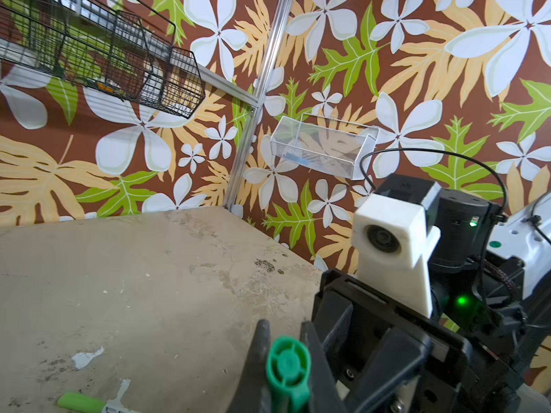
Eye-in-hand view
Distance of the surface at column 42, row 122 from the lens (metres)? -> 0.446
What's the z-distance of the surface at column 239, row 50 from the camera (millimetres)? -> 720
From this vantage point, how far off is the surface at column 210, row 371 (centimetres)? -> 32.1
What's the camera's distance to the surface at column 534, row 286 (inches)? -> 9.4
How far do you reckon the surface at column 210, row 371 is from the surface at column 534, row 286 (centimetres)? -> 39.6
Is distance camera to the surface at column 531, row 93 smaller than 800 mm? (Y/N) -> Y
